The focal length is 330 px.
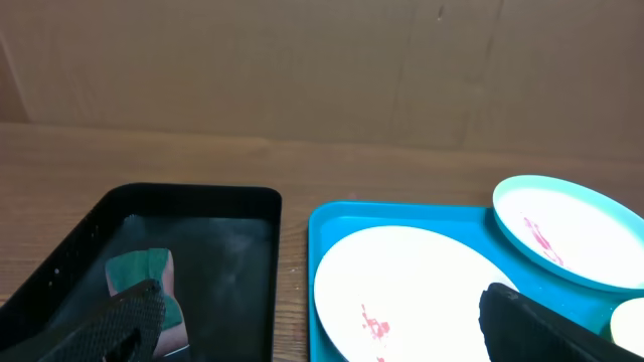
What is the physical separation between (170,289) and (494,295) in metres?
0.267

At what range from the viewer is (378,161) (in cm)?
56.4

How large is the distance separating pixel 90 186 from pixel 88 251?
0.161m

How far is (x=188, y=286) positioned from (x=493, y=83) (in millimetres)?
585

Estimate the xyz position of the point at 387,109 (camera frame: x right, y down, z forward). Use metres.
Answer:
(0.117, -0.134, 0.602)

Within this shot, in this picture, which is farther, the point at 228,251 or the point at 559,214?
the point at 559,214

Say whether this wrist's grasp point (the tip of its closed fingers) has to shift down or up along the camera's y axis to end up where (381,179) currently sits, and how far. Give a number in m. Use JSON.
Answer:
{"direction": "up", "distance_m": 0.037}

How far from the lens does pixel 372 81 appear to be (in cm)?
57.8

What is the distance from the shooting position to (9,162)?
461 millimetres

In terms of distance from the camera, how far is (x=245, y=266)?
32.1cm

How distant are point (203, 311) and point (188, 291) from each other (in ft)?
0.091

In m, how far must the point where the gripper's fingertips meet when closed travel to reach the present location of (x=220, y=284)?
0.233

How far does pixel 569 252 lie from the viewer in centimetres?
37.1

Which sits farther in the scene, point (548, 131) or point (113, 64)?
point (548, 131)

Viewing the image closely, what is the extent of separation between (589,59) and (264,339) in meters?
0.692

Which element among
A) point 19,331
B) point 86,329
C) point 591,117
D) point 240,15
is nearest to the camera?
point 86,329

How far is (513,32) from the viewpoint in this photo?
54.5 centimetres

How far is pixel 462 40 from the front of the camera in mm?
550

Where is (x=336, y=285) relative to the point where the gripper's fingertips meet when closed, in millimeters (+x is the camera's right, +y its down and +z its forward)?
(12, 59, 198)

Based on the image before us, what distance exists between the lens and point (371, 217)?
1.352 feet

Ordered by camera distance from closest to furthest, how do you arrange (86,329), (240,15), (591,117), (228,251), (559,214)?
(86,329), (228,251), (559,214), (240,15), (591,117)

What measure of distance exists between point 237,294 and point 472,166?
0.465m

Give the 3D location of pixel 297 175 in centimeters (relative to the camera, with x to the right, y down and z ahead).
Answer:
(-4.1, -1.0, 49.8)

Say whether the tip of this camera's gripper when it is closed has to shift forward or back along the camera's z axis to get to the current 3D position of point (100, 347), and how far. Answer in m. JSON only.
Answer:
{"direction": "back", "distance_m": 0.027}

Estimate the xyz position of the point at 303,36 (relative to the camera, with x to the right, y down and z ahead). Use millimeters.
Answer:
(-34, -240, 538)

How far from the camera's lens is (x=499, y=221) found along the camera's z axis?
380mm

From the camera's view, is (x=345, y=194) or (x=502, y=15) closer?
(x=345, y=194)
